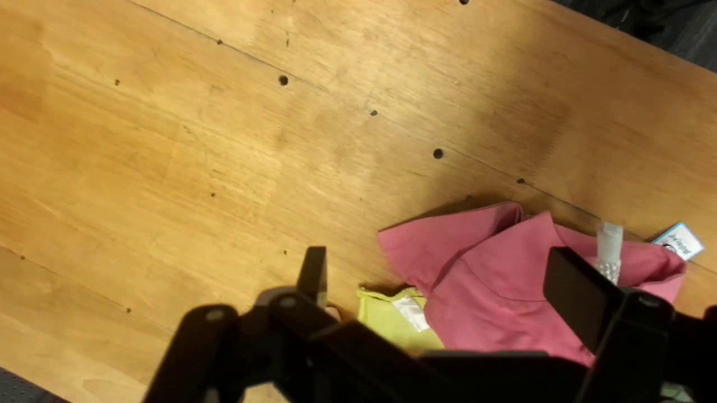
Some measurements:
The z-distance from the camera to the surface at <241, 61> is 386 mm.
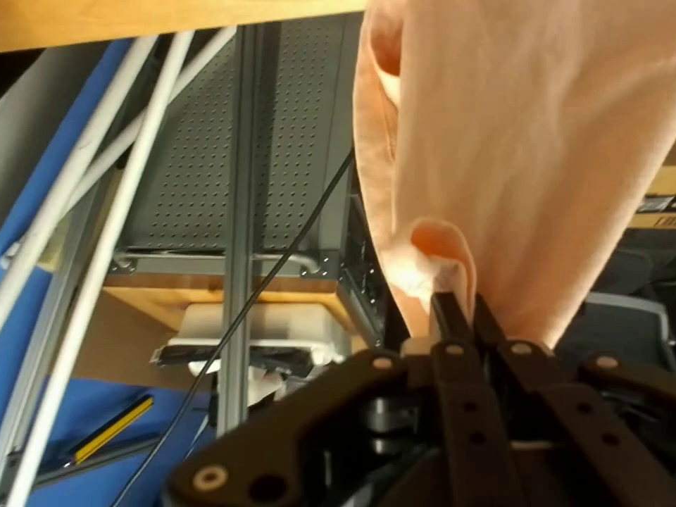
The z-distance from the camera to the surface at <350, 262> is 1094 mm.
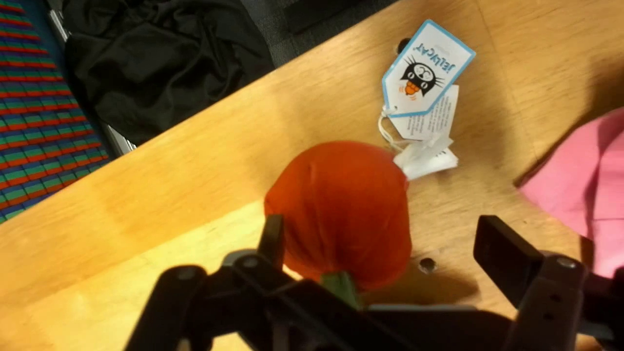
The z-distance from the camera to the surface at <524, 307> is 87 mm.
